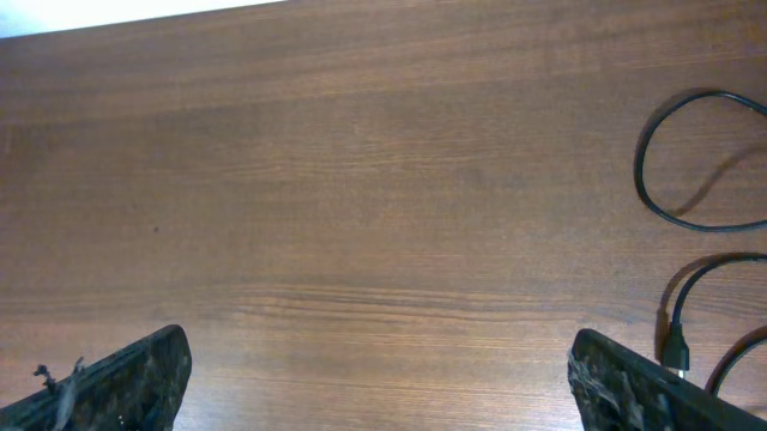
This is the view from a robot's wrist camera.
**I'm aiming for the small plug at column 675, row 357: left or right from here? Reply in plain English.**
Relative to my fingers, the small plug at column 675, row 357 is on my right.

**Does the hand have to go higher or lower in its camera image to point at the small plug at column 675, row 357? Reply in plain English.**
Pointing the TCP at the small plug at column 675, row 357 means moving it in the image down.

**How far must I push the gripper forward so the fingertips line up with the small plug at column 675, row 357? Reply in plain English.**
Ignoring sideways offset, the small plug at column 675, row 357 is ahead of the fingertips along the gripper's axis by 0.208 metres.

